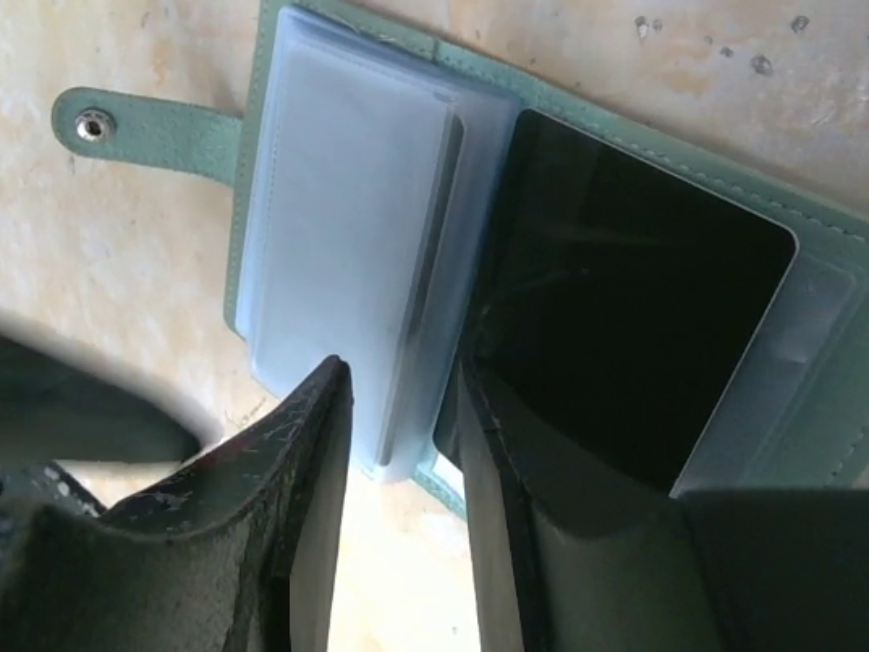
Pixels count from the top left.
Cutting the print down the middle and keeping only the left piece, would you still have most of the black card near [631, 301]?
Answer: no
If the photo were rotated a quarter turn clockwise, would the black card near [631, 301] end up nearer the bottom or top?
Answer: bottom
